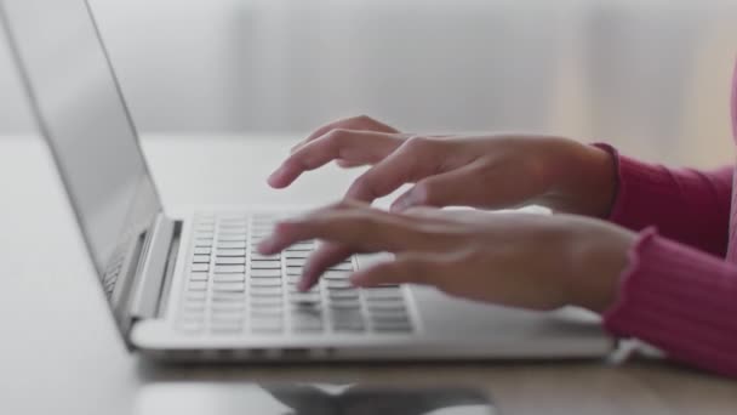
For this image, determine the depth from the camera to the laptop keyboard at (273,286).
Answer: 798 mm.
